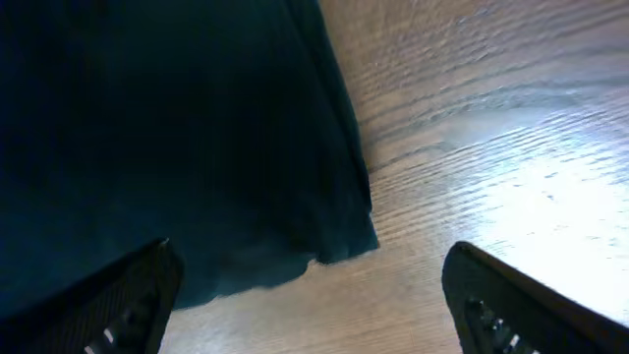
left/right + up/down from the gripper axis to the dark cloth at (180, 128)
Left: 5.3 centimetres, up: 3.5 centimetres.
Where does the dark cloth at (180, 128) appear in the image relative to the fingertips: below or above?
Above.
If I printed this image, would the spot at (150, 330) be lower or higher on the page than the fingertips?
Lower.
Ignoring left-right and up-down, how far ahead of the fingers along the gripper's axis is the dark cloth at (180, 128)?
Around 5.2 centimetres.
